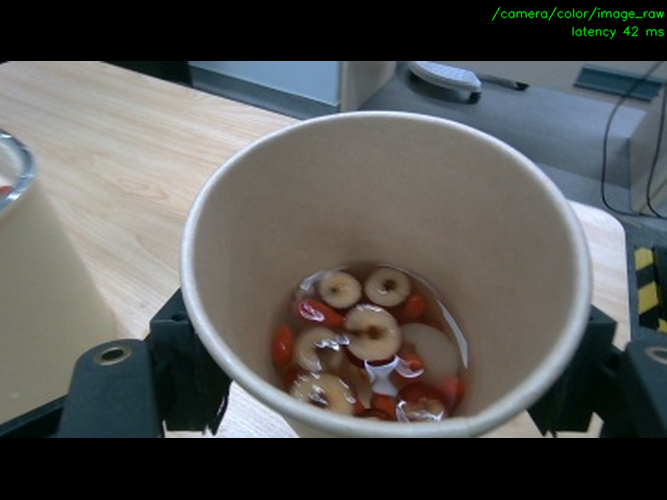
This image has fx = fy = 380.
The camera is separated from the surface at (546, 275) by 0.08 m.
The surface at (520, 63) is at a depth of 1.20 m.
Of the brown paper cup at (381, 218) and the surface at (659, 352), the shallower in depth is the surface at (659, 352).
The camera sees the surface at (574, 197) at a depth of 1.34 m.
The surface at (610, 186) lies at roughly 1.39 m from the camera.
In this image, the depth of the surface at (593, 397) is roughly 0.07 m.
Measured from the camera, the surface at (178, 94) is 0.49 m away.
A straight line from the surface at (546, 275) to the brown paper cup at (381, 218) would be 0.06 m long.
